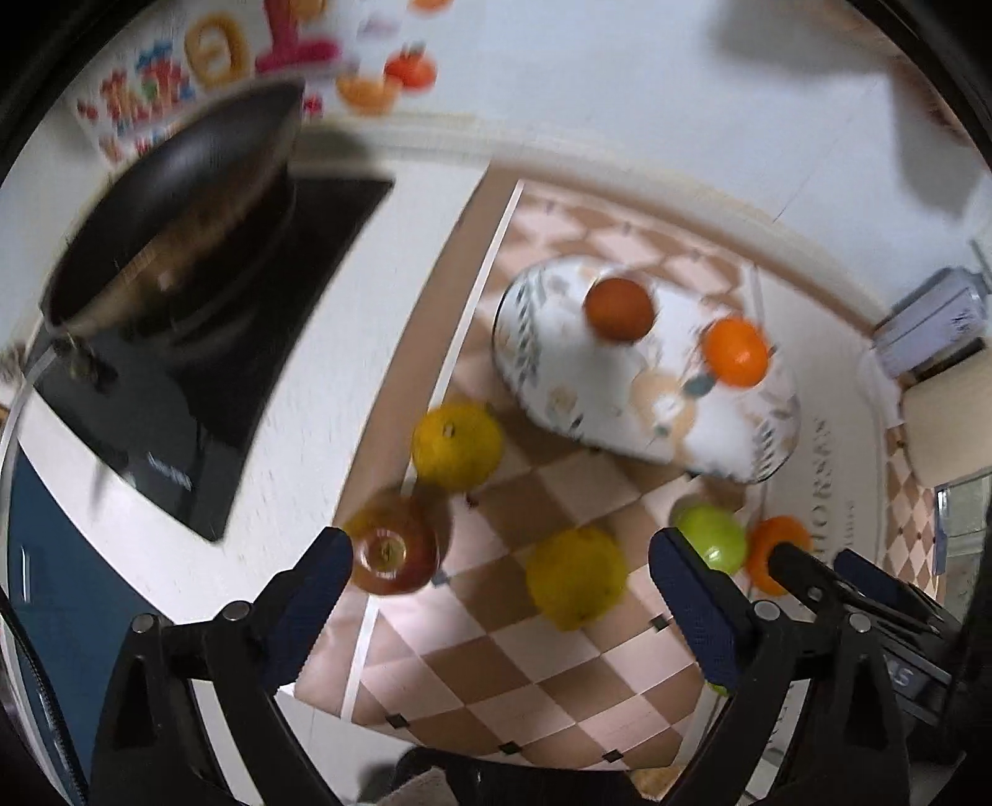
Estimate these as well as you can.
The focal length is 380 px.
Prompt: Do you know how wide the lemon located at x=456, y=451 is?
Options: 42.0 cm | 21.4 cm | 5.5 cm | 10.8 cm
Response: 5.5 cm

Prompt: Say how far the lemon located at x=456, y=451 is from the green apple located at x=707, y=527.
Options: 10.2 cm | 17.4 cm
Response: 17.4 cm

